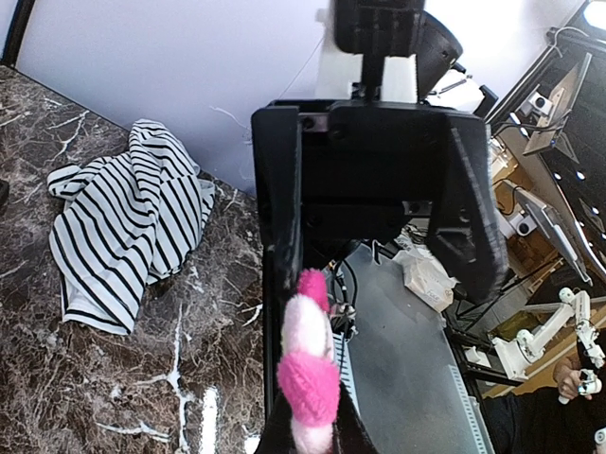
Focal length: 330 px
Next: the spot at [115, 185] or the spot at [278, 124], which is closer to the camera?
The spot at [278, 124].

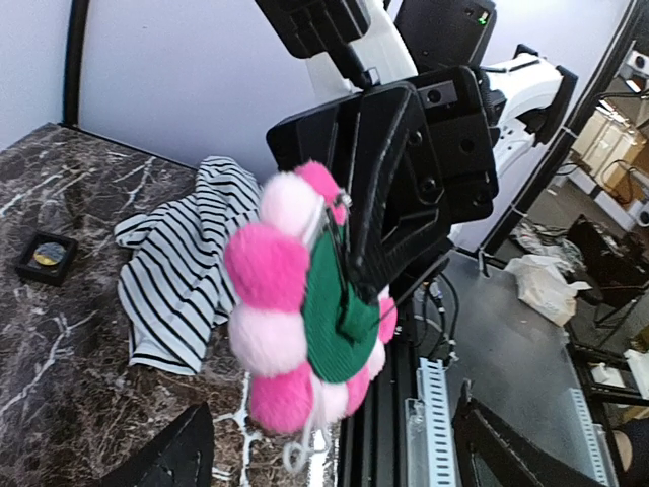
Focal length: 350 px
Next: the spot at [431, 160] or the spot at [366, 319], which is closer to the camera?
The spot at [366, 319].

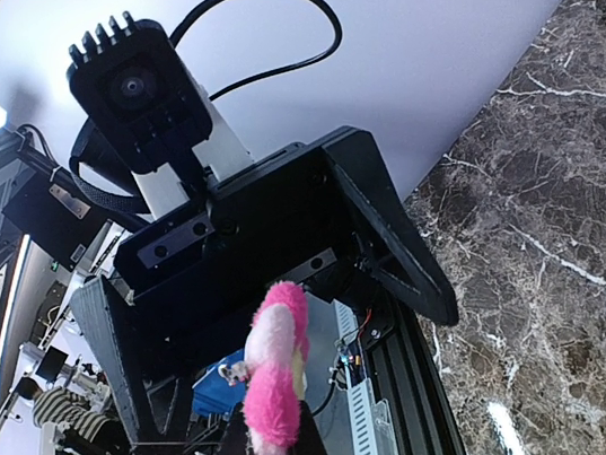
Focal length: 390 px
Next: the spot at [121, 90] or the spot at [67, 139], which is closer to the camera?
The spot at [121, 90].

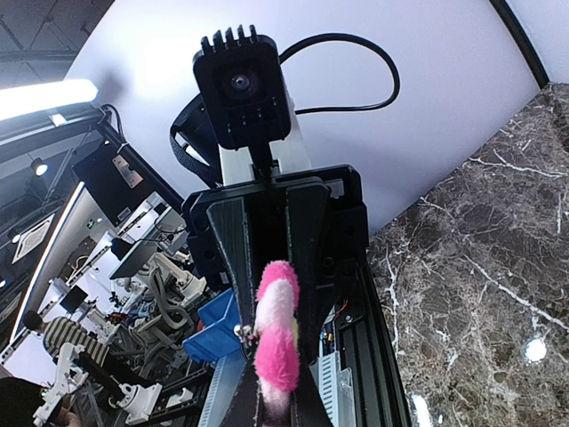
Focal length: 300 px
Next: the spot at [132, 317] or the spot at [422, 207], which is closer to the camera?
The spot at [422, 207].

